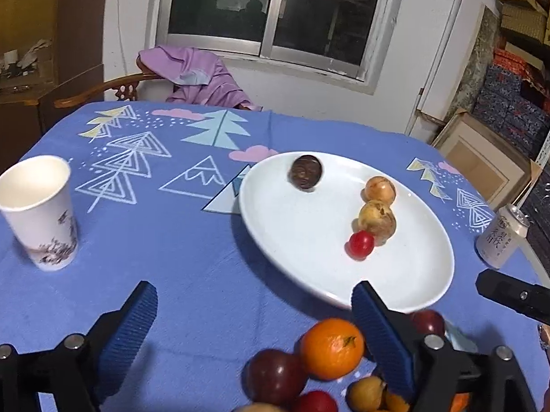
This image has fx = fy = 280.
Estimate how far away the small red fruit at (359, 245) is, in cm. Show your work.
Actual size ≈ 3.2 cm
Endpoints: (351, 258), (369, 232)
Size in the image = √((369 - 351)² + (258 - 232)²) = 32 px
Depth = focal length × actual size / size in the image = 280 × 3.2 / 32 = 28.0 cm
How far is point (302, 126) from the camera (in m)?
0.514
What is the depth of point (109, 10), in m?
0.916
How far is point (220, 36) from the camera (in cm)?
120.9
